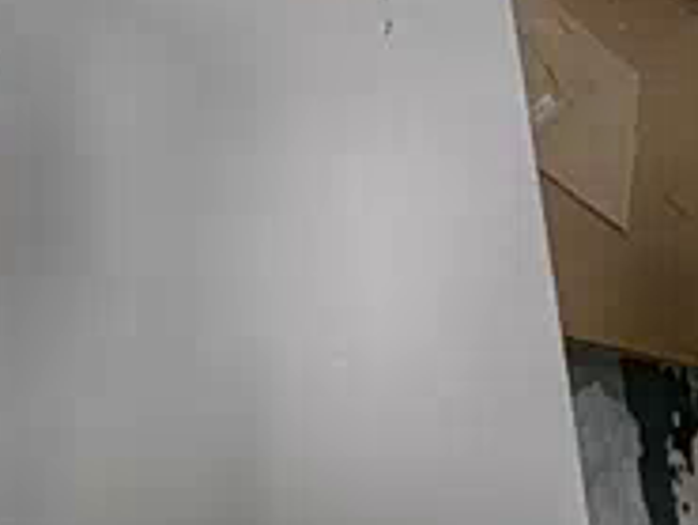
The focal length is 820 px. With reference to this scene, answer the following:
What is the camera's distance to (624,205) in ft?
6.80

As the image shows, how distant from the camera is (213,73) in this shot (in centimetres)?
49.6

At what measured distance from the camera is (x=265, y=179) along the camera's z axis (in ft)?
1.61

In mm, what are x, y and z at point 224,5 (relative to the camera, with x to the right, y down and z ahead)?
(-80, -163, 524)

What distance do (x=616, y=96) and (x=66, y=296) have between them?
2.08 meters

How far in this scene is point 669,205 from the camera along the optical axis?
2189 millimetres

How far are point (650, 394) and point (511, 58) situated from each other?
1.46m

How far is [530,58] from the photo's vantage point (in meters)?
2.06

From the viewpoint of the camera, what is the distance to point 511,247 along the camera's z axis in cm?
59.9

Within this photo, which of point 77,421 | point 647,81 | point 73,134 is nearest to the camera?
point 77,421

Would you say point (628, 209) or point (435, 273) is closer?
point (435, 273)

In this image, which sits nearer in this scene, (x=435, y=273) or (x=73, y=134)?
(x=73, y=134)

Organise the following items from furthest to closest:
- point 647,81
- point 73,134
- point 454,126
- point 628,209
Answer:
point 647,81 → point 628,209 → point 454,126 → point 73,134

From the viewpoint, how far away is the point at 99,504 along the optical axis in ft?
1.18

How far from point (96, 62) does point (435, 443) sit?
293 mm

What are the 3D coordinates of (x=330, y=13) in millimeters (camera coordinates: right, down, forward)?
(-14, -173, 581)

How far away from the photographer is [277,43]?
1.769 feet

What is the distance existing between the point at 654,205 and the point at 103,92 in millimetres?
1933

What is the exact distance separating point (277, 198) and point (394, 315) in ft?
0.33

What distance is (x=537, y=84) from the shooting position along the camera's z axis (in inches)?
80.47

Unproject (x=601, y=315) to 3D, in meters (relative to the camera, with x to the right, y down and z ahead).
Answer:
(0.559, 0.120, 1.873)

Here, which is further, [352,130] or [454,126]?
[454,126]

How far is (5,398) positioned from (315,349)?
0.17 m
